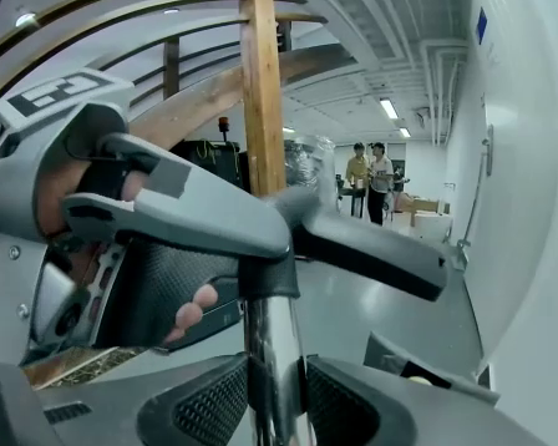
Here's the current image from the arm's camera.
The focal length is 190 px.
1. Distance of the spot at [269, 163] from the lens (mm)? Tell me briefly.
I'd say 1057 mm.
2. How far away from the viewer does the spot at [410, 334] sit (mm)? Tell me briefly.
724 mm.
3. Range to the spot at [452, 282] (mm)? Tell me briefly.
It's 1118 mm away.
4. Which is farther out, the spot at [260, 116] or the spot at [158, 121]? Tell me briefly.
The spot at [260, 116] is the more distant one.
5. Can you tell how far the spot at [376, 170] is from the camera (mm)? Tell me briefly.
It's about 3210 mm away.
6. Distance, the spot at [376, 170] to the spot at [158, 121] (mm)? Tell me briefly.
Looks like 3410 mm.
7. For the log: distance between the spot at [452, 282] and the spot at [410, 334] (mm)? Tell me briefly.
Around 824 mm.
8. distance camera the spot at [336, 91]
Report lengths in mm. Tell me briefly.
That's 3518 mm.
